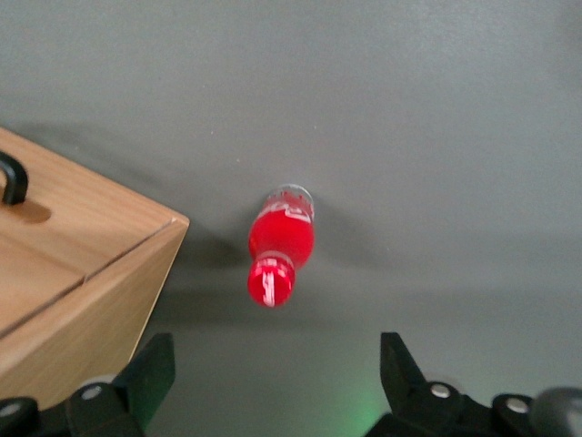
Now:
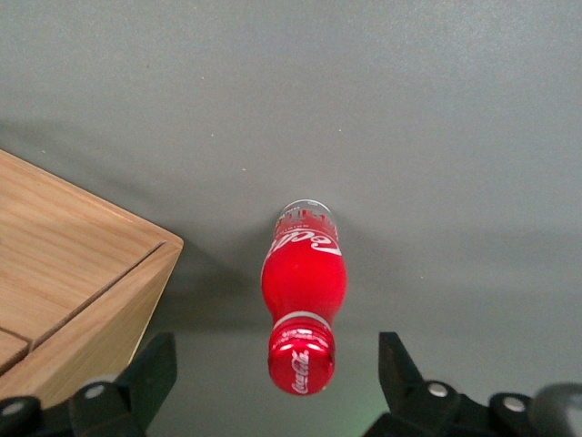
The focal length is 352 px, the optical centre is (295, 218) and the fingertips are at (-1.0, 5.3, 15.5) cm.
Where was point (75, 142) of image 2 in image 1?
[101, 140]
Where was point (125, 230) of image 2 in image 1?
[143, 209]
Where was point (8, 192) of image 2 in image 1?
[53, 179]
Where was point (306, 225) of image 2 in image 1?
[285, 201]
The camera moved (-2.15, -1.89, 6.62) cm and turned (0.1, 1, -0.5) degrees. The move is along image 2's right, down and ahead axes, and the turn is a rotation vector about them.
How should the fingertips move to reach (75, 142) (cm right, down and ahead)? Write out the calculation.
In image 1: (101, 140)
Lens distortion: small
With the camera's turn undone = (101, 140) rotated by (-0.1, -1, 0.5) degrees = (94, 138)
Disparity in x = 94 - 75 = 19 px
Pixels from centre = 94 - 295 = -201 px
Depth = (focal length * move right - pixels from centre * move ahead) / disparity = (352 * (-2.15) - (-201) * 6.62) / 19 = (-756.8 - (-1330.62)) / 19 = 573.82 / 19 = 30.2 cm
Right of the camera: about -19.1 cm
Down from the camera: about -6.6 cm
Offset = (right, down, depth) - fingertips = (-19.1, -6.6, 30.2) - (-1.0, 5.3, 15.5) = (-18.1, -11.9, 14.7) cm
Would the fingertips close on that exact spot? no
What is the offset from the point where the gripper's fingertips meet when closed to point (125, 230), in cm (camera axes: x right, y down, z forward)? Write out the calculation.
In image 1: (143, 209)
Lens distortion: small
With the camera's turn undone = (143, 209) rotated by (-0.1, -1, 0.5) degrees = (136, 208)
Disparity in y = 208 - 230 = -22 px
Pixels from centre = 208 - 218 = -10 px
Depth = (focal length * move down - pixels from centre * move ahead) / disparity = (352 * (-1.89) - (-10) * 6.62) / (-22) = (-665.28 - (-66.2)) / (-22) = -599.08 / (-22) = 27.2 cm
Right of the camera = (x - centre x) * depth / focal length = (125 - 295) * 27.2 / 352 = -13.1 cm
Down from the camera = (y - centre y) * depth / focal length = (230 - 218) * 27.2 / 352 = 0.9 cm
Offset = (right, down, depth) - fingertips = (-13.1, 0.9, 27.2) - (-1.0, 5.3, 15.5) = (-12.1, -4.4, 11.7) cm
Would the fingertips close on that exact spot? no
